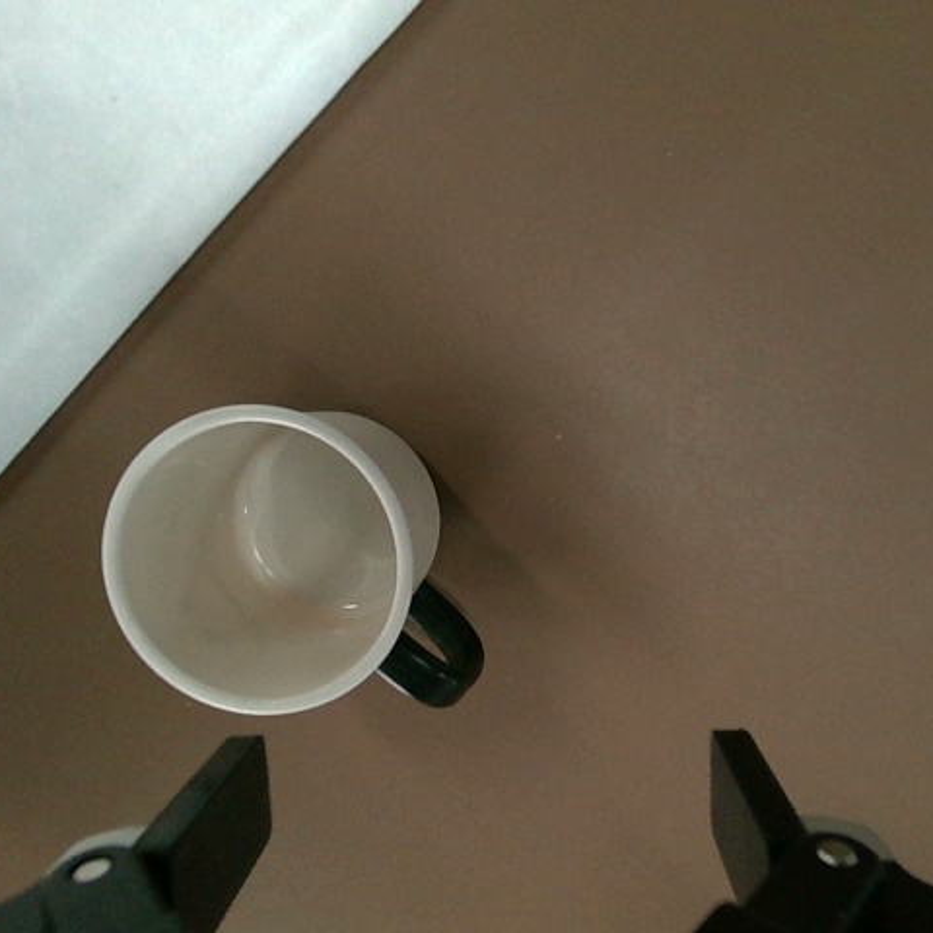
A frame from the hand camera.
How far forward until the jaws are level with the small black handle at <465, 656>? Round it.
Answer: 10 cm.
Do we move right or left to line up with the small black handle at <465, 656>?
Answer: Left.
